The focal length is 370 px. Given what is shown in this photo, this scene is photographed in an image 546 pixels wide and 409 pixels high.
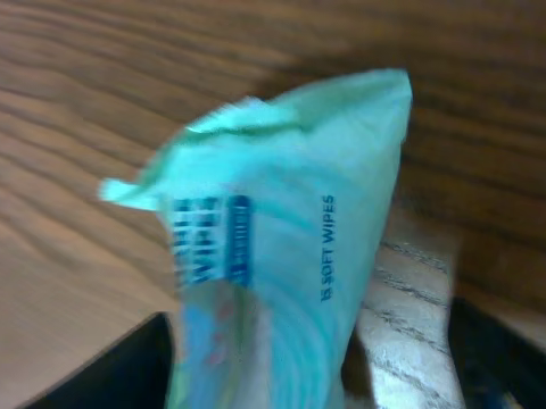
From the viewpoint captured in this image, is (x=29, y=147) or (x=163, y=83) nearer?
(x=163, y=83)

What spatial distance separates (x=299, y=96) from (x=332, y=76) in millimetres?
18

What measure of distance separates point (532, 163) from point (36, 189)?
18.0 centimetres

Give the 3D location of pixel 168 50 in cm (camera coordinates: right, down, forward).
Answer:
(-3.3, -4.9, 11.9)

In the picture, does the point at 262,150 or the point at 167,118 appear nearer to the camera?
the point at 262,150

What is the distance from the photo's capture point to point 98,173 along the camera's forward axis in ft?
0.47

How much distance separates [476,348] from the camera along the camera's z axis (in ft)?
0.23

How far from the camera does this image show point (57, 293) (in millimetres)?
172

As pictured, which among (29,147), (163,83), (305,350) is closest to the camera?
(305,350)

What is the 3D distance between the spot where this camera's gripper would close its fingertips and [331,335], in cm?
1.9

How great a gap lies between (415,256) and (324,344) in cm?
3.8

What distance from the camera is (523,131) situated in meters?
0.08

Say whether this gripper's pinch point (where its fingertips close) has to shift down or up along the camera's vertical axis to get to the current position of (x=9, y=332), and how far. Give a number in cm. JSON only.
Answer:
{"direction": "down", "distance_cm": 3.1}

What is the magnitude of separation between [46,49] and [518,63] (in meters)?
0.15

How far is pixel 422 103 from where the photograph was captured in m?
0.09

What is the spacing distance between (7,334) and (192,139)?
7.23 inches

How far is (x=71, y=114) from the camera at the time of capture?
14.4cm

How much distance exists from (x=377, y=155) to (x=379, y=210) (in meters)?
0.01

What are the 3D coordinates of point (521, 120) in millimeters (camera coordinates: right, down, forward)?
(58, -19, 81)

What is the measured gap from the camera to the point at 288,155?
7.8 cm

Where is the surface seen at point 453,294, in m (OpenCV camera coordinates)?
(0.049, 0.025, 0.097)

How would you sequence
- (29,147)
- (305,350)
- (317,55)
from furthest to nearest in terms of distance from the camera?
(29,147) > (317,55) > (305,350)

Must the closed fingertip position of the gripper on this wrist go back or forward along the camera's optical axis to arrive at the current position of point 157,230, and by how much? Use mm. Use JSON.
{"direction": "forward", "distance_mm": 43}

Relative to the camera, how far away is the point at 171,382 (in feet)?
0.29

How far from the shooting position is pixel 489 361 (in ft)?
0.21

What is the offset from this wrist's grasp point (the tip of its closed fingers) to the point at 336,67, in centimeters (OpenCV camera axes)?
(1.1, -7.1, 0.2)

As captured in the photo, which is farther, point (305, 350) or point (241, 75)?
point (241, 75)
